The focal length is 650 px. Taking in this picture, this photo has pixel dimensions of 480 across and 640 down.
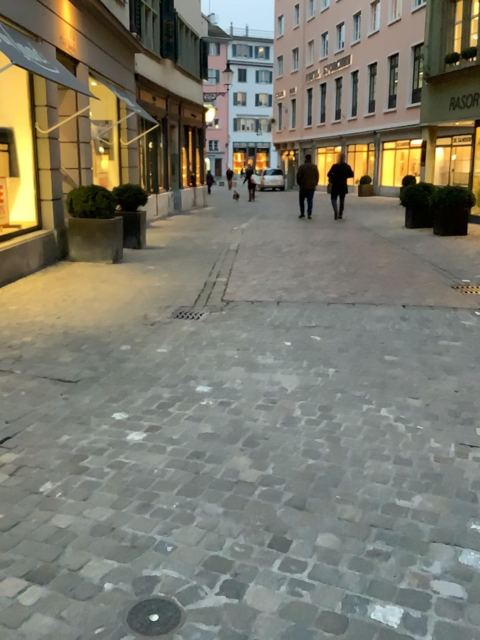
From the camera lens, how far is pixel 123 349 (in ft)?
15.1

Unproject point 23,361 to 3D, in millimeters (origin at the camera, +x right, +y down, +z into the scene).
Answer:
(-1453, 279, 4334)

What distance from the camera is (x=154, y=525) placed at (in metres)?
2.41

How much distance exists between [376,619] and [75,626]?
0.88 meters

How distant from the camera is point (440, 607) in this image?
2.02 metres

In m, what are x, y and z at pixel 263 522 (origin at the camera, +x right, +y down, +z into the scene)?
(0.09, 0.75, 2.45)

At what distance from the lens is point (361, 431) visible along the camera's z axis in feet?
10.8

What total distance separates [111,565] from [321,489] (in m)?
0.93

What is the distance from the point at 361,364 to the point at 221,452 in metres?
1.63

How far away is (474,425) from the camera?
340 centimetres

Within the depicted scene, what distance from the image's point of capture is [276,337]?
4.95 metres

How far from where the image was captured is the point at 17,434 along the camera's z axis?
324cm

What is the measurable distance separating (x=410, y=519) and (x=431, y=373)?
1.85 metres

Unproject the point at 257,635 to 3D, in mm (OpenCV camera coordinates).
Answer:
(50, 889, 1877)

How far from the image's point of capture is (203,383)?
3961 mm

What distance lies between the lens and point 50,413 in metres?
3.50
